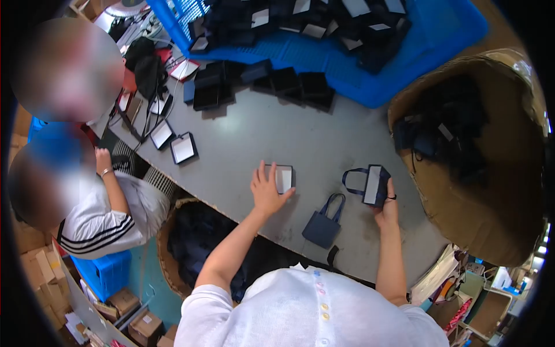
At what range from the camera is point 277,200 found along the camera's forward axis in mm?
483

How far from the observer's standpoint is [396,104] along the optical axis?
1.575ft

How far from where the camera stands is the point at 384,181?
0.378 metres

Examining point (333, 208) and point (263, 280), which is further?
point (333, 208)

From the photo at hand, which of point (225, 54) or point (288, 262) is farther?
point (225, 54)

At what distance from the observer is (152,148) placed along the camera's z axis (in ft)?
1.738

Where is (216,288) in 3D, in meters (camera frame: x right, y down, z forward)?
(-0.125, 0.203, 0.261)

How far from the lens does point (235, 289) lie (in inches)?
14.89

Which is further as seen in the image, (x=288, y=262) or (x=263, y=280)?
(x=288, y=262)

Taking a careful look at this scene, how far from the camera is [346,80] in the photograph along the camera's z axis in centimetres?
58.1

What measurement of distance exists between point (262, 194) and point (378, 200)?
299 millimetres

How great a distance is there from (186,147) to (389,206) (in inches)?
24.44

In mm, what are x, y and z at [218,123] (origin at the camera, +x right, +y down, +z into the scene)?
(-227, -183, 559)

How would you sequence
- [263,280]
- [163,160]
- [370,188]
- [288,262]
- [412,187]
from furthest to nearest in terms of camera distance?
[412,187], [163,160], [288,262], [370,188], [263,280]

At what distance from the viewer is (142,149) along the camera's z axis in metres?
0.532

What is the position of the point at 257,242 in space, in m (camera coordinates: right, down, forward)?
(-0.111, 0.260, 0.673)

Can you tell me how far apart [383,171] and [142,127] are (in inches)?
32.18

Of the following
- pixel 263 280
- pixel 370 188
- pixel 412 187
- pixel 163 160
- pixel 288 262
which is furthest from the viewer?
pixel 412 187

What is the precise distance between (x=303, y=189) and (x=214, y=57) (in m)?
0.605

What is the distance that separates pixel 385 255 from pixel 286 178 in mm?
369

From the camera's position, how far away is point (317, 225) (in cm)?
56.6

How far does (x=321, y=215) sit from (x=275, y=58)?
57.5 centimetres

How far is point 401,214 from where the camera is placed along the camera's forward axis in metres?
0.617
